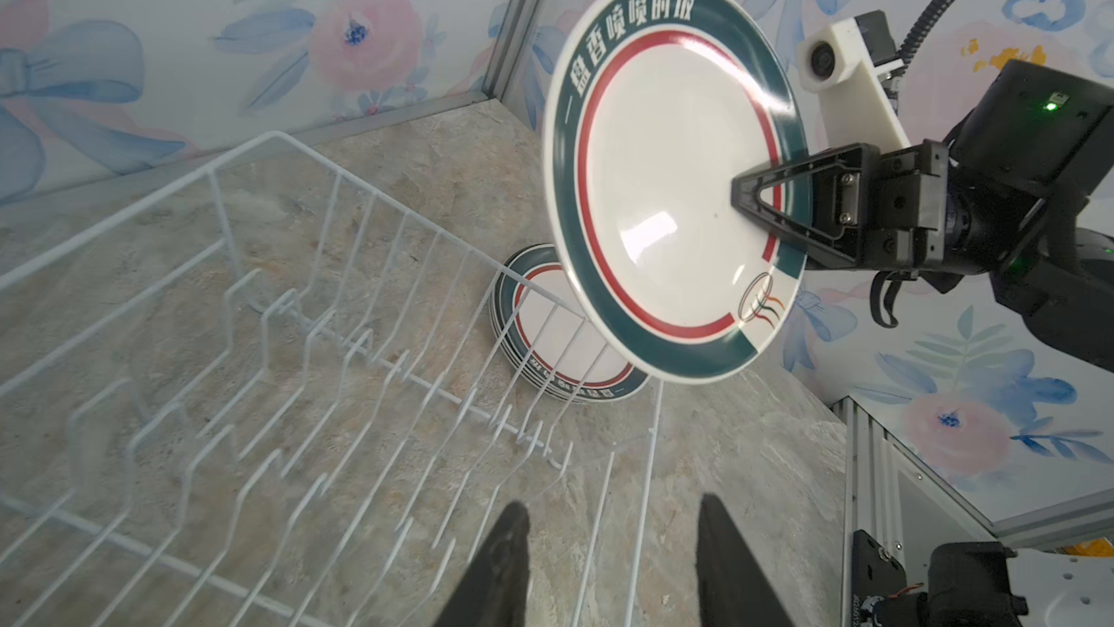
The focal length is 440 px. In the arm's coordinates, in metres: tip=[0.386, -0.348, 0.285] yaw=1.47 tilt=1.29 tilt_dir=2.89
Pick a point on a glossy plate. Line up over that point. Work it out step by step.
Glossy plate: pixel (667, 185)
Where the gripper would land: below the picture
Error right in the picture ≈ 0.042 m
Error up in the picture ≈ 0.154 m
Picture right, in the arm's axes = (cos(yaw), sin(yaw)) = (cos(1.47), sin(1.47)) = (0.101, 0.995)
Picture up, in the arm's axes = (-sin(yaw), cos(yaw)) = (-0.995, 0.101)
Move = error right × picture right + error up × picture up = 0.042 × (0.101, 0.995) + 0.154 × (-0.995, 0.101) = (-0.149, 0.057) m
Target = tip + move = (0.386, -0.348) + (-0.149, 0.057) = (0.237, -0.291) m
Length of the move = √((-0.149)² + 0.057²) = 0.160 m
Lined up before the move (within 0.02 m)? 0.160 ≥ 0.02, so no
